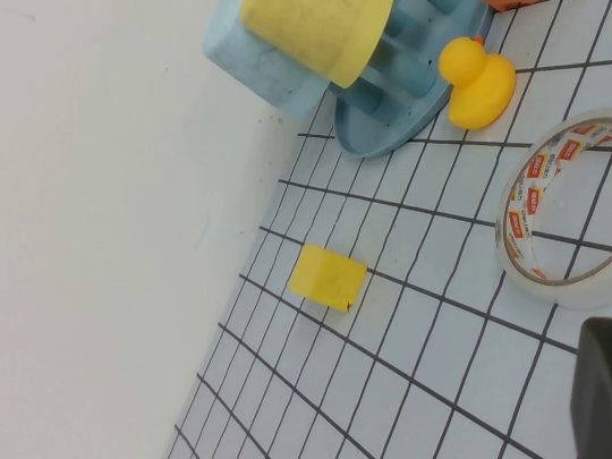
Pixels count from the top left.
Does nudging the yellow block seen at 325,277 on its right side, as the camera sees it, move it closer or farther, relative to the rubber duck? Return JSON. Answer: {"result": "farther"}
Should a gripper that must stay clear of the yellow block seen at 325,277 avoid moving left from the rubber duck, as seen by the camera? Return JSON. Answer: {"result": "yes"}
